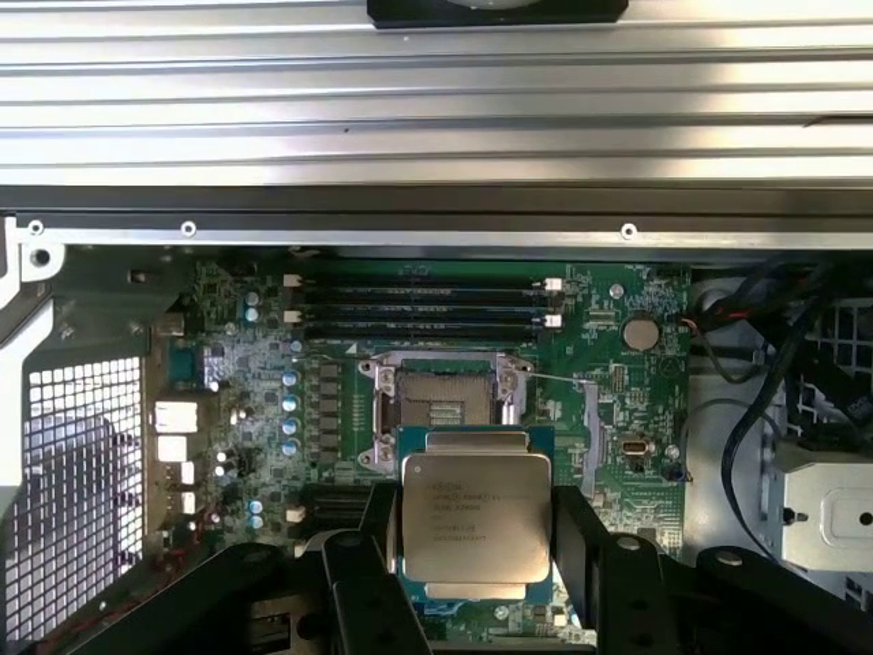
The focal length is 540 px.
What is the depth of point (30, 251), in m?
0.174
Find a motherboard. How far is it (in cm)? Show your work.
Pixel: (307, 355)
Opposite edges: (163, 396), (685, 415)
Apparent size = sqrt((685 - 163)^2 + (415 - 396)^2) = 522 px
Actual size ≈ 30.3 cm
Distance = focal length * actual size / apparent size = 540 * 30.3 / 522 = 31.3 cm
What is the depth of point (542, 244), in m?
0.166
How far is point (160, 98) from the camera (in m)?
0.342
